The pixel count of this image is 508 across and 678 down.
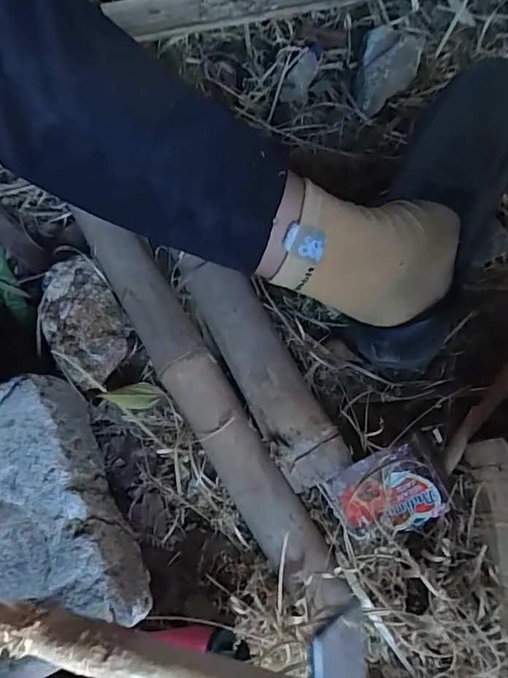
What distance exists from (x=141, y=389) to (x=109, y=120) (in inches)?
8.84

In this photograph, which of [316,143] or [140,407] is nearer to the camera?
[140,407]

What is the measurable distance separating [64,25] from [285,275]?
21.9cm

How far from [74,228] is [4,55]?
20.1 cm

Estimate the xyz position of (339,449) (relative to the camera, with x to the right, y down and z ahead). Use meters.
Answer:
(0.067, 0.087, 0.404)

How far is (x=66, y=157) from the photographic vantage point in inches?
13.23

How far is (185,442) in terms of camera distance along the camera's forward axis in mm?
441

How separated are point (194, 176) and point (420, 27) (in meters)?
0.38

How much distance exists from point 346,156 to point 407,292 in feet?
0.63

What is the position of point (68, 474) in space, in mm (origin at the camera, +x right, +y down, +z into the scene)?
(-128, 94, 355)

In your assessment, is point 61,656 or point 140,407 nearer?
point 61,656

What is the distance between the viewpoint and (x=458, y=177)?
43.1 centimetres

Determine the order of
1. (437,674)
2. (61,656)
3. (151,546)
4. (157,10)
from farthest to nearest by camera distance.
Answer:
1. (157,10)
2. (151,546)
3. (437,674)
4. (61,656)

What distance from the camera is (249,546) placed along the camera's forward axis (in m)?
0.42

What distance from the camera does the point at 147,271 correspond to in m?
0.46

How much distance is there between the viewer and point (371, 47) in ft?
1.75

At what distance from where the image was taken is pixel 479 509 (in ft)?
1.33

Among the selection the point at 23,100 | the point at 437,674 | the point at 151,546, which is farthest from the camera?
the point at 151,546

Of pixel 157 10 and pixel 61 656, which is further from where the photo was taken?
pixel 157 10

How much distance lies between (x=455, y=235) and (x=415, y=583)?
0.27m

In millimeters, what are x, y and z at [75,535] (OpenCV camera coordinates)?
(-119, 130, 342)

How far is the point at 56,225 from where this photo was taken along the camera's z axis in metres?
0.51

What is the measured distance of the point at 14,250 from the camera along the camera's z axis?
1.660 feet
